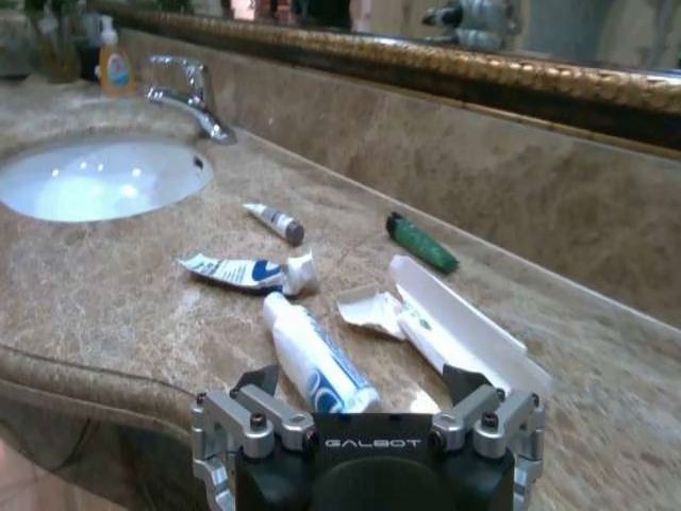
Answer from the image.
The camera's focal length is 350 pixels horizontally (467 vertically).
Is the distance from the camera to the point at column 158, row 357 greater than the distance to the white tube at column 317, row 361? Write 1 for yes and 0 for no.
1

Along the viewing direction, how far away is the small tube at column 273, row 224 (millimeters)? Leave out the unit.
459

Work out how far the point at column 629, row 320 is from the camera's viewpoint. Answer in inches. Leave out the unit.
14.3

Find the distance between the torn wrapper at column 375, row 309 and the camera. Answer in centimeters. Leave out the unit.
34.4

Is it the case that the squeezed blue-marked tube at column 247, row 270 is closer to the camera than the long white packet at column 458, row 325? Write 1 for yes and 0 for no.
0

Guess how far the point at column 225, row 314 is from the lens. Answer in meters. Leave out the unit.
0.345

